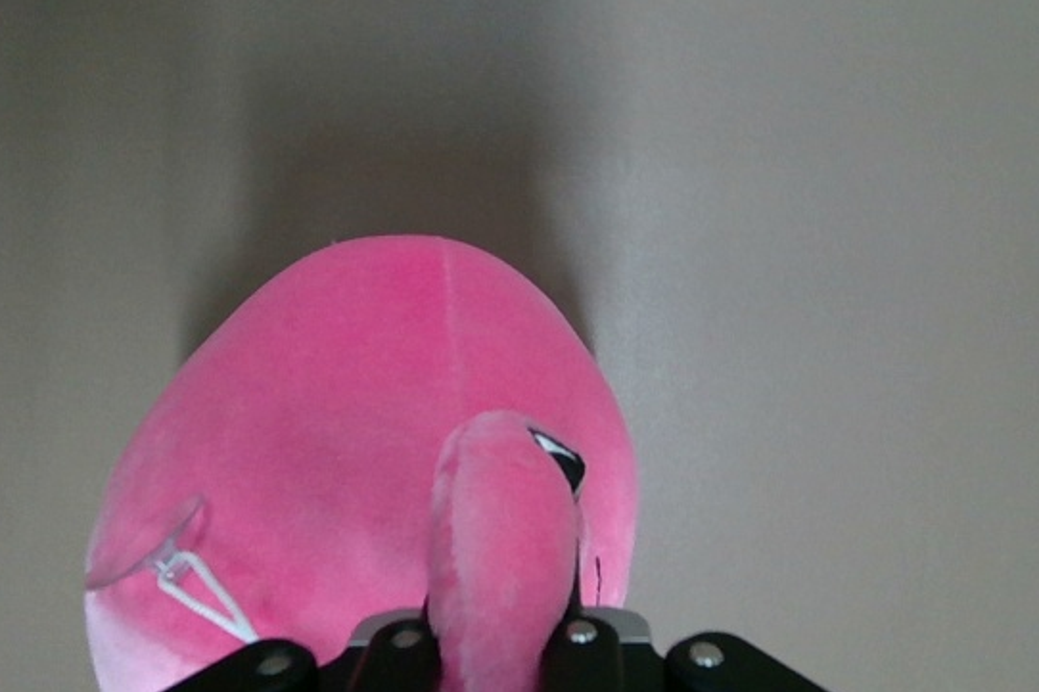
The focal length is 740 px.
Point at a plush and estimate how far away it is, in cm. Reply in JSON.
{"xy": [280, 503], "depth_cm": 17.3}
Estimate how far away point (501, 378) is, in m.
0.179
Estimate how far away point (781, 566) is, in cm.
31.1
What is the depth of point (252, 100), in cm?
26.9
